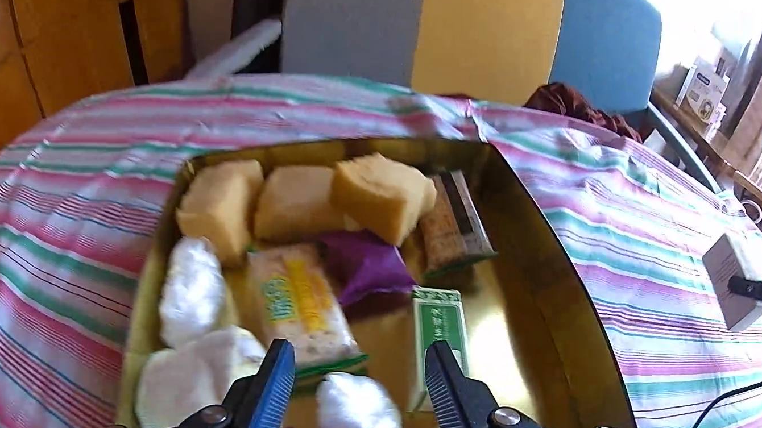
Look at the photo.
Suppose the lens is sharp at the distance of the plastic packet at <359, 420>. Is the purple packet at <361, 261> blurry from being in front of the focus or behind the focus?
Behind the focus
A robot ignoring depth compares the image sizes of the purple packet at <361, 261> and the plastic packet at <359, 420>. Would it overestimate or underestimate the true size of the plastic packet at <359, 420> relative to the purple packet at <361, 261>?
Overestimate
